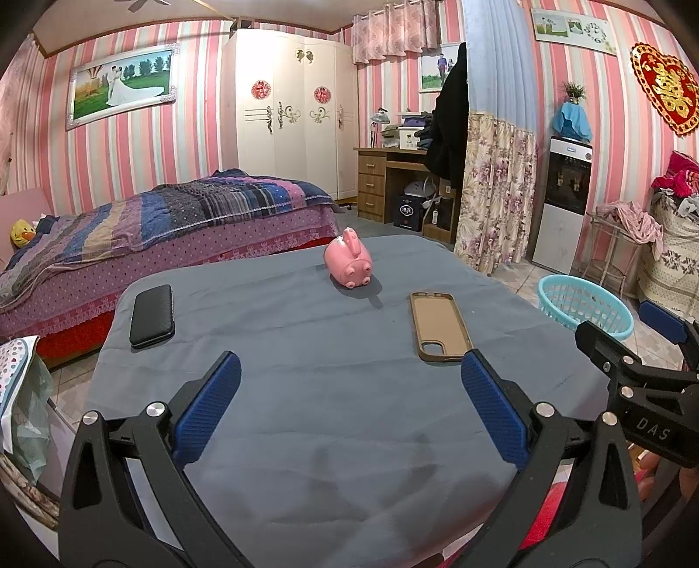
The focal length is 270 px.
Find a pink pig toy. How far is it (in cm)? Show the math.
Location: (348, 259)
Endpoints: (334, 239), (364, 285)
Size in the image = sqrt((364 - 334)^2 + (285 - 239)^2) = 55 px
Physical size ≈ 9.4 cm
Depth = focal length * physical size / size in the image = 270 * 9.4 / 55 = 46.1 cm
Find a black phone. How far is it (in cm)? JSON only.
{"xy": [153, 318], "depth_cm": 34.5}
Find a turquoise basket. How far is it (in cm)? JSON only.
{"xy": [571, 300], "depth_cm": 49.6}
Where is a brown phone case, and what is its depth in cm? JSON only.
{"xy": [437, 318], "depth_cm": 38.3}
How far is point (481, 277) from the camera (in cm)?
50.3
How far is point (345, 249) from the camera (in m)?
0.449
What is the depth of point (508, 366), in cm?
28.9
